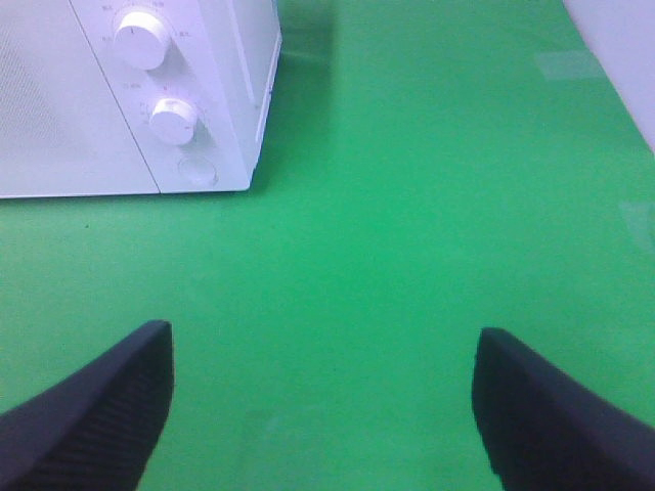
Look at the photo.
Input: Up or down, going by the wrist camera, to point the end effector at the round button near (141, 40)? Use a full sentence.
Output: In image space, the end effector points at the round button near (141, 40) after moving up.
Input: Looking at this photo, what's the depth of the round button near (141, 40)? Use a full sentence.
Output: Seen from the camera, the round button near (141, 40) lies at a depth of 36.7cm.
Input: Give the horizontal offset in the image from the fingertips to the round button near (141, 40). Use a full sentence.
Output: The off-center distance of the round button near (141, 40) from the gripper centerline is 12.6cm to the left.
